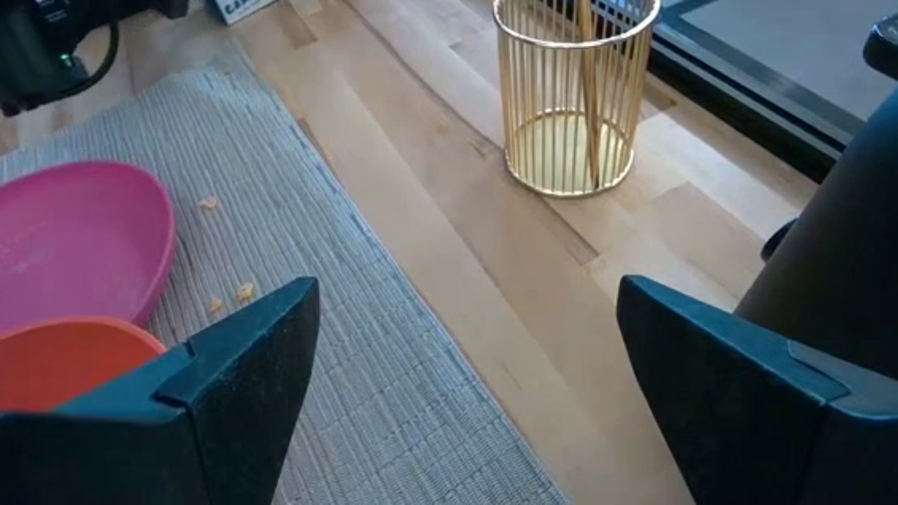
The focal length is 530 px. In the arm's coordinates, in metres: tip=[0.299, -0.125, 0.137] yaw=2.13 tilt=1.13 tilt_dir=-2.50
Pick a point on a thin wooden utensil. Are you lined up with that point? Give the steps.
Thin wooden utensil: at (582, 29)
Where the gripper would land if lowered straight down: below the image
Error right in the image: about 0.059 m
Error up in the image: about 0.201 m
Image right, in the arm's axes = (cos(yaw), sin(yaw)) = (cos(2.13), sin(2.13)) = (-0.531, 0.848)
Image up, in the arm's axes = (-sin(yaw), cos(yaw)) = (-0.848, -0.531)
Move = error right * image right + error up * image up = 0.059 * (-0.531, 0.848) + 0.201 * (-0.848, -0.531) = (-0.202, -0.057) m
New position = tip + move = (0.299, -0.125) + (-0.202, -0.057) = (0.097, -0.182) m
Length of the move = sqrt((-0.202)^2 + (-0.057)^2) = 0.210 m
Lined up (within 0.02 m)? 0.210 >= 0.02, so no
